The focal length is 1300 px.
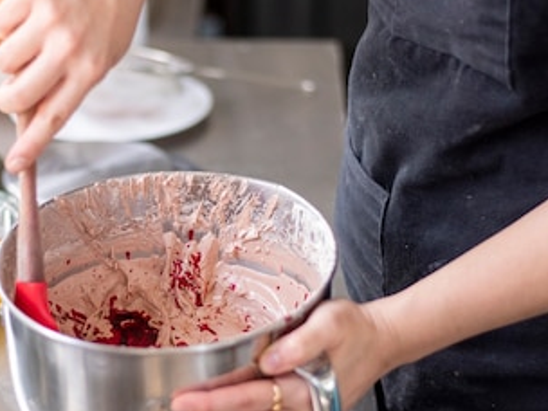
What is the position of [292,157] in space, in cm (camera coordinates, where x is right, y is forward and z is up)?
(2, 172, 6)

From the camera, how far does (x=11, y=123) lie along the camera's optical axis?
1.77m

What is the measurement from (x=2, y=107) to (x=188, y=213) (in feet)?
0.68

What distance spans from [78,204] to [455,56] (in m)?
0.35

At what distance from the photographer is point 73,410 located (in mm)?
917

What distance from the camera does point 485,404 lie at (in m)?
1.22

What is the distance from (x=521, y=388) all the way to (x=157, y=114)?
0.75 meters

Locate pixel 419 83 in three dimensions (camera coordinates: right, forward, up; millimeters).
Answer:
(129, 1176, 108)

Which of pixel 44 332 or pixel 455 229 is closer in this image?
pixel 44 332

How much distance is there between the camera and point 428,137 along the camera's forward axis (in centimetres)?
117

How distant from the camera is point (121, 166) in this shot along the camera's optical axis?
1553 mm

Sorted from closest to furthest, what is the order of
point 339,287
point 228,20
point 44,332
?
point 44,332 < point 339,287 < point 228,20

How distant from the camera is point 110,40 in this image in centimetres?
108

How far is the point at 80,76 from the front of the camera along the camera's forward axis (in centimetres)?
104

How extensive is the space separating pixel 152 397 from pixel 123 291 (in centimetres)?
26

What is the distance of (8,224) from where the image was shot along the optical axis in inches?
54.1

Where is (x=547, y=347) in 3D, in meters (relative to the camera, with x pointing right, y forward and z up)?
(0.24, 1.17, -0.13)

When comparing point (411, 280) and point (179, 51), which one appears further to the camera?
point (179, 51)

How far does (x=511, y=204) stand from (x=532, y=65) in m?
0.13

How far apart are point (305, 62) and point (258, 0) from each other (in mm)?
1439

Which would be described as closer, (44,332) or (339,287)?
(44,332)

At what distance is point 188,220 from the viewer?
1157mm

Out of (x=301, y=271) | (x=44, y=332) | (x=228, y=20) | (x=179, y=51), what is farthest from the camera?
(x=228, y=20)
